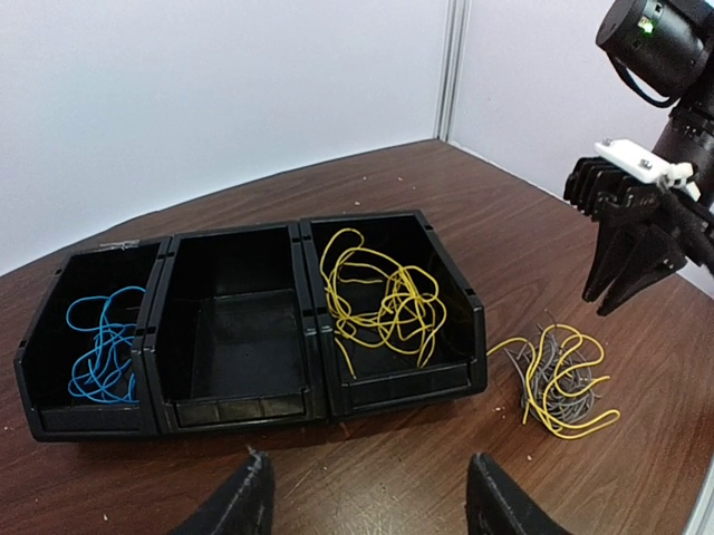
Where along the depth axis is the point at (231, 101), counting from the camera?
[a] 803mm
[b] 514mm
[b] 514mm
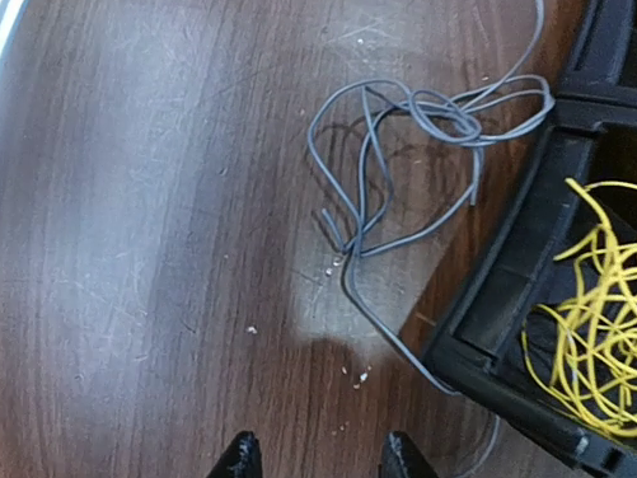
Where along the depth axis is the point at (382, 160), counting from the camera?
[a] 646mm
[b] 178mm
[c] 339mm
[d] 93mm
[b] 178mm
